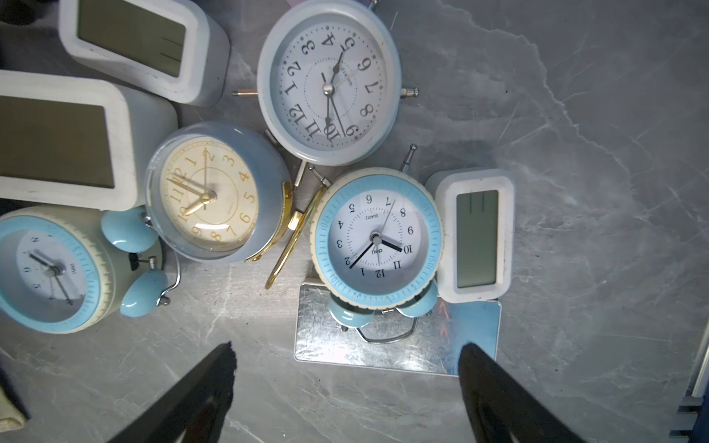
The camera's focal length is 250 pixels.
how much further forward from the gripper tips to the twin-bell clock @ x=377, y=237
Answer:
about 68 millimetres
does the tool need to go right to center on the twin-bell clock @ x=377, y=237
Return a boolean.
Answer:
true
